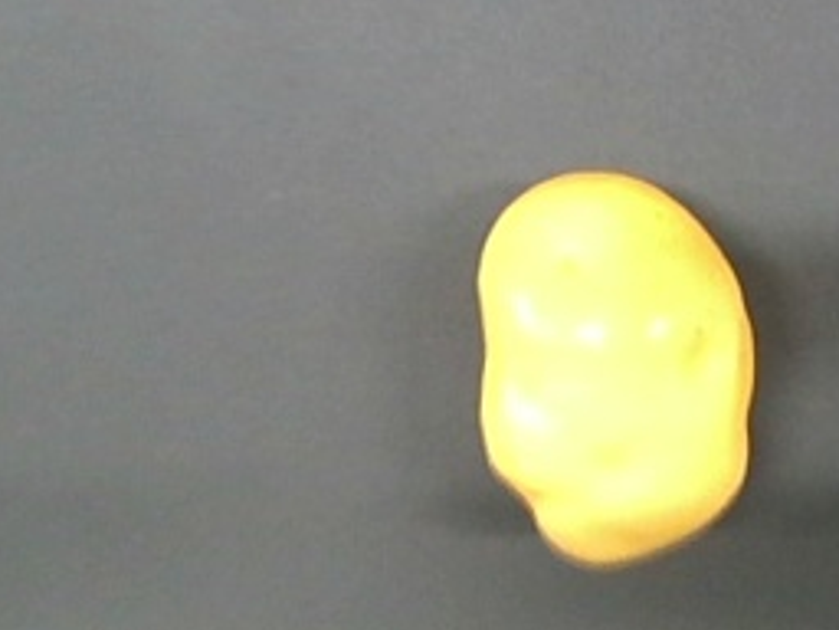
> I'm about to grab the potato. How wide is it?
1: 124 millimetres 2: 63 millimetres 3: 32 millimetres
2
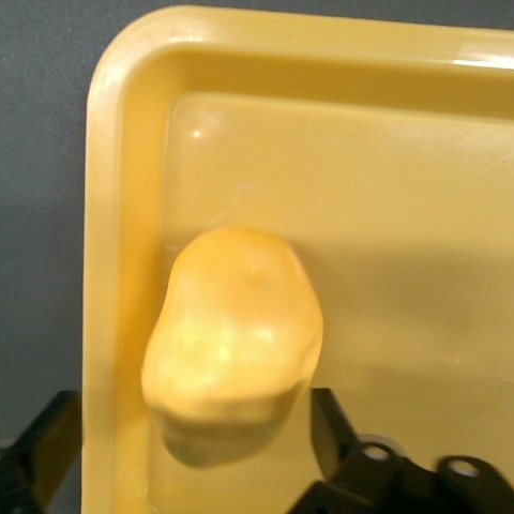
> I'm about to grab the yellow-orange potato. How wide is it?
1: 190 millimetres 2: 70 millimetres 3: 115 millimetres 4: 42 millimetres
2
